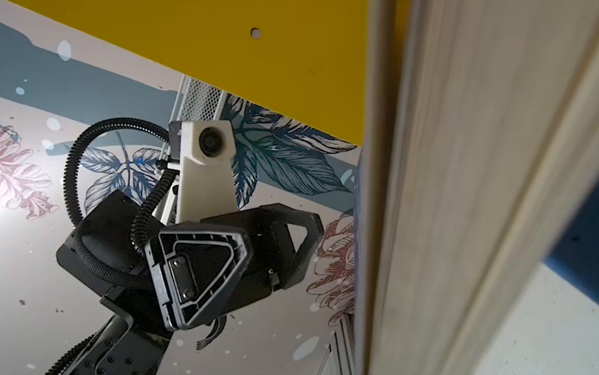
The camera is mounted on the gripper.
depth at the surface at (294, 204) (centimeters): 70.3
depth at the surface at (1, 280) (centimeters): 73.5
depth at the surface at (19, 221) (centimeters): 70.7
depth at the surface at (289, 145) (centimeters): 67.4
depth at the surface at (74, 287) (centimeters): 74.1
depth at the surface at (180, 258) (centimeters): 28.2
